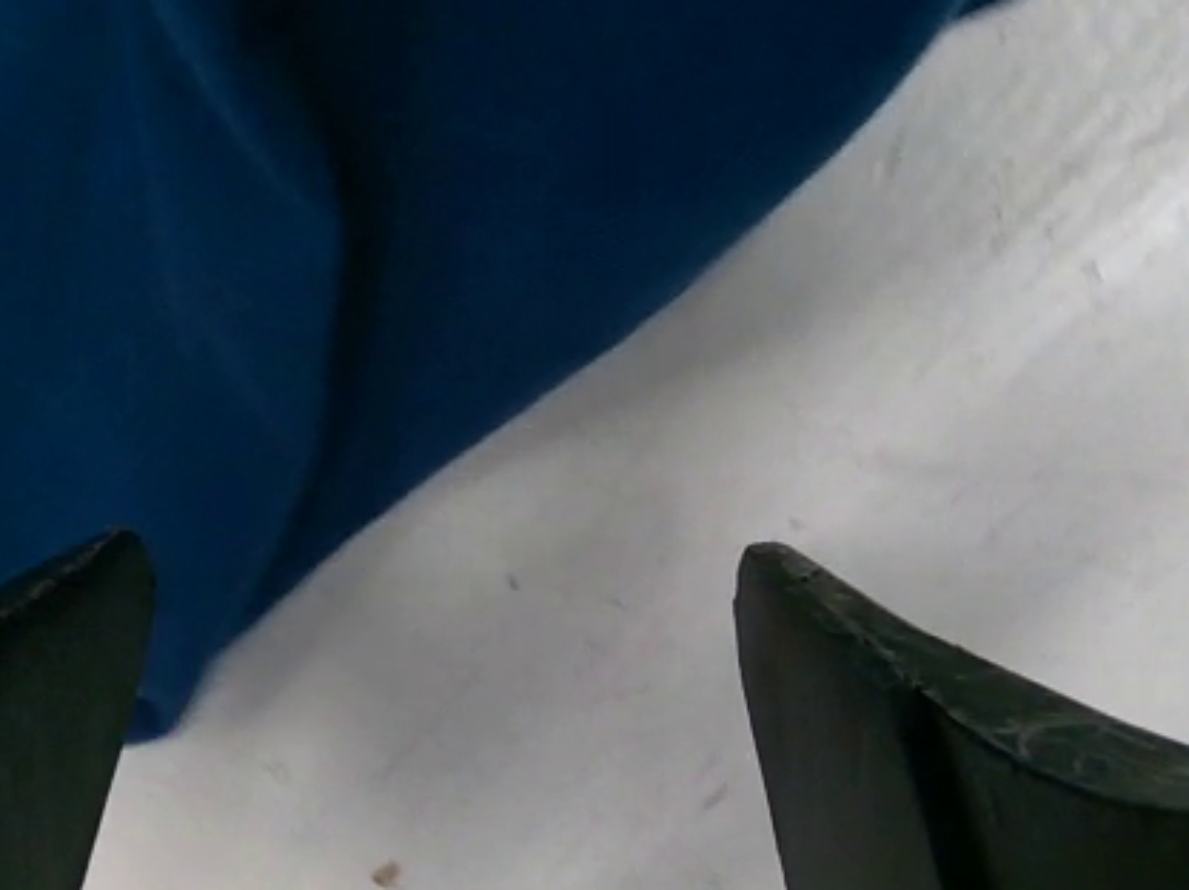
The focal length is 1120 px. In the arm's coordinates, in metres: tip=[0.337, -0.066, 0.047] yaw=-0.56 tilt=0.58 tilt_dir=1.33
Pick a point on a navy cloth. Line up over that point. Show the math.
Navy cloth: pixel (186, 129)
Where the gripper would land: (492, 471)
Gap right in the image ≈ -0.044 m
Gap up in the image ≈ 0.054 m
Image right, in the arm's axes = (cos(yaw), sin(yaw)) = (cos(-0.56), sin(-0.56)) = (0.847, -0.531)
Image up, in the arm's axes = (-sin(yaw), cos(yaw)) = (0.531, 0.847)
Move = gap right × image right + gap up × image up = -0.044 × (0.847, -0.531) + 0.054 × (0.531, 0.847) = (-0.009, 0.069) m
New position = tip + move = (0.337, -0.066) + (-0.009, 0.069) = (0.328, 0.003) m
Distance to move = √((-0.009)² + 0.069²) = 0.070 m
Already lined up (within 0.02 m)? 0.070 ≥ 0.02, so no
